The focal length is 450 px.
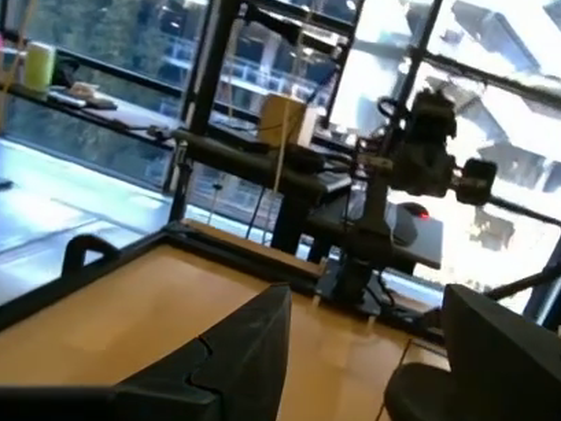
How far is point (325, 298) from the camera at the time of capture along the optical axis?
80.5 cm

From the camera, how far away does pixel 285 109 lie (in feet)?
4.31

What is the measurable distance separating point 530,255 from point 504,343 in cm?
386.5

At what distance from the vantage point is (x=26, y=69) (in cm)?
220.3

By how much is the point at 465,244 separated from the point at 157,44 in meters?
2.82

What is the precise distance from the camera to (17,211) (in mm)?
2698

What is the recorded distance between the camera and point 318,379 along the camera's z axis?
0.58m

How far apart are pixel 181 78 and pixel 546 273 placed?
10.430 feet

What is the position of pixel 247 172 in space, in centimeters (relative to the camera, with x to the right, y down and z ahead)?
(-8.2, -9.8, 117.3)

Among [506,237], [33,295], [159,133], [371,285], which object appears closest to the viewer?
[33,295]

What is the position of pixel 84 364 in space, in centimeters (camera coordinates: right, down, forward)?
(-21.2, 16.8, 49.9)

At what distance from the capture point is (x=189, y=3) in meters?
3.34

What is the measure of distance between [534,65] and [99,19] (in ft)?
10.42

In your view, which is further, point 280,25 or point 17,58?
point 17,58

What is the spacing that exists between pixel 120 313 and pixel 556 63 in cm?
345.8

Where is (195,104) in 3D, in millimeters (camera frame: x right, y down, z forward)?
(-242, -305, 1333)

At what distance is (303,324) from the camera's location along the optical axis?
71.6 cm

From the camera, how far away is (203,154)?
122.0 cm

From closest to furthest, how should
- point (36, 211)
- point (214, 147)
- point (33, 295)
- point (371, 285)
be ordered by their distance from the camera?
point (33, 295) < point (371, 285) < point (214, 147) < point (36, 211)

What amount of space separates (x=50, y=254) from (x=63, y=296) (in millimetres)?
2027

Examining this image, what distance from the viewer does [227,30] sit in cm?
128.3

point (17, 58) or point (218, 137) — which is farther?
point (17, 58)
